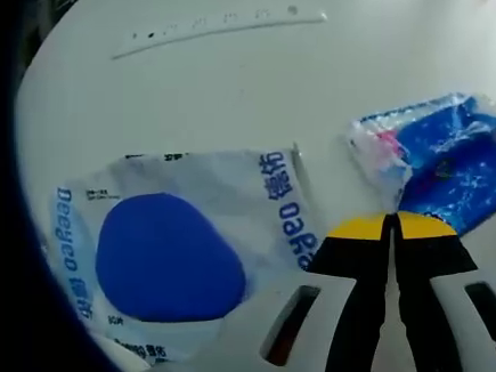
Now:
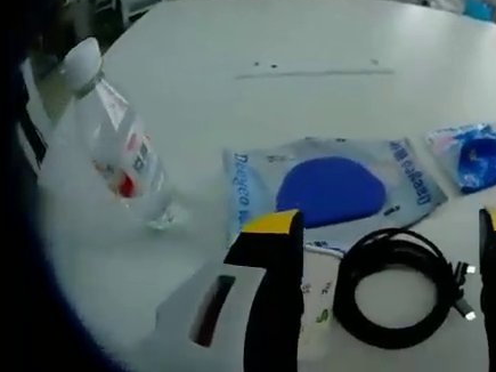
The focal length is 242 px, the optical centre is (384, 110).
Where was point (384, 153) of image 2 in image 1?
[249, 180]
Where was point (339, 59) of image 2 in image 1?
[240, 12]
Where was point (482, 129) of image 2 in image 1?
[461, 106]
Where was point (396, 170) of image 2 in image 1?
[267, 222]
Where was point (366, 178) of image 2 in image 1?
[207, 241]
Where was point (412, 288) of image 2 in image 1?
out of view
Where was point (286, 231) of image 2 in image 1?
on the gripper
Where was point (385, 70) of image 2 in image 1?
[306, 19]
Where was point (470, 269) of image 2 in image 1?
out of view
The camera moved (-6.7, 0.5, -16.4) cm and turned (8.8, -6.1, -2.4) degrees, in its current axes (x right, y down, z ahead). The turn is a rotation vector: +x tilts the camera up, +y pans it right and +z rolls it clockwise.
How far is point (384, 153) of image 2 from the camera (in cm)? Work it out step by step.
Match in image 1: (249, 180)
Lens distortion: too large to triangulate
Depth ≈ 28.3 cm
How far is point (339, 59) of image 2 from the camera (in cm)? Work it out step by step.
Match in image 1: (240, 12)
Lens distortion: too large to triangulate
Depth ≈ 45.6 cm
